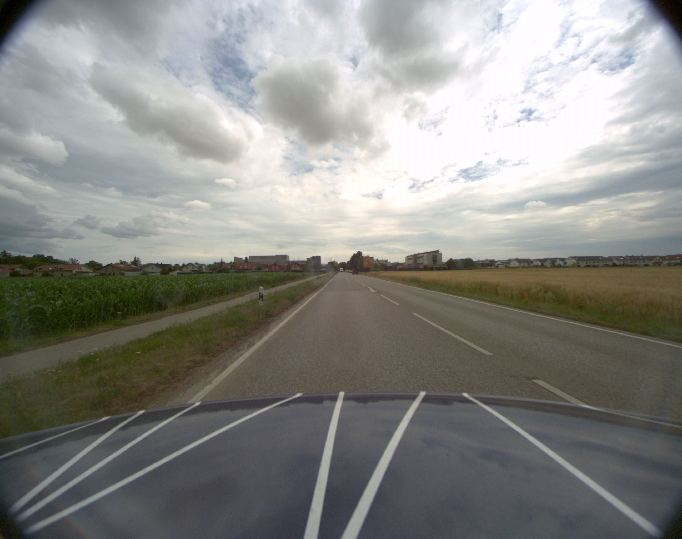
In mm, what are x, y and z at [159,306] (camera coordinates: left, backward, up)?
(9682, -12650, -1796)

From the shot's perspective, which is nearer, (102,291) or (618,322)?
(618,322)

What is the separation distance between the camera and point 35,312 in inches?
267

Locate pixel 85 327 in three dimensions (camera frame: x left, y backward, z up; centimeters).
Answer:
(894, -833, -191)

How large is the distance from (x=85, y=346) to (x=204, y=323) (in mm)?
2755

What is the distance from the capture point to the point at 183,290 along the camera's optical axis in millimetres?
13469

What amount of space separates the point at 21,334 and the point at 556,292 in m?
18.8

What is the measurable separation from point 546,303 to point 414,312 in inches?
243

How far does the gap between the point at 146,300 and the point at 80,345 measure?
459 centimetres

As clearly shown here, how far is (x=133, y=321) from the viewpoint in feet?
30.1

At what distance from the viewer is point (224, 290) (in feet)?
59.9

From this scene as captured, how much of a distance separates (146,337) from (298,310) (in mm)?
4950

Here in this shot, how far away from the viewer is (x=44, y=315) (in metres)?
7.79

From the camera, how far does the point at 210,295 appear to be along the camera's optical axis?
1621 centimetres

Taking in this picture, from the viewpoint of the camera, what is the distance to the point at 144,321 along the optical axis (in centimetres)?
934

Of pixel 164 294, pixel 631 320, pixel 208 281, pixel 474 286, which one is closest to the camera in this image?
pixel 631 320

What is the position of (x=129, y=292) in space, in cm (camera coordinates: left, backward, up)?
(971, -1092, -90)

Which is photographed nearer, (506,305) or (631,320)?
(631,320)

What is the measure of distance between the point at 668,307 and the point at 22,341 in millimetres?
17659

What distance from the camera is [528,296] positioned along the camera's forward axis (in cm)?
1119

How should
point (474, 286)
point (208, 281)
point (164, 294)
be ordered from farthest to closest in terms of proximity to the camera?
point (208, 281) → point (474, 286) → point (164, 294)

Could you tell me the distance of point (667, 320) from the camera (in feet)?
19.8

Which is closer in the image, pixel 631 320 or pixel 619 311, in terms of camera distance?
pixel 631 320
